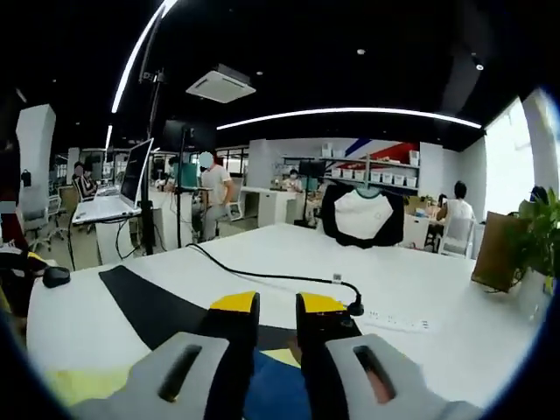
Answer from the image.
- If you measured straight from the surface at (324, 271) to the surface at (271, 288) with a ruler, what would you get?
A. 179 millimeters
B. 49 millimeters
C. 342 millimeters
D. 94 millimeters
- A.
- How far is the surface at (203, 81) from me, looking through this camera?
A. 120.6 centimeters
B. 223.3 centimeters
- B.
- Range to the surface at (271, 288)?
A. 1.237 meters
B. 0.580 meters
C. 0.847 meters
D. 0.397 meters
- D.
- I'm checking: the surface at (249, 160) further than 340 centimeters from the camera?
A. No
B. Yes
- B.
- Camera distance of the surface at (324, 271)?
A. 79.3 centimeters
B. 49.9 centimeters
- B.
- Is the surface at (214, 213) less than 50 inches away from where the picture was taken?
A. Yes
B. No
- B.
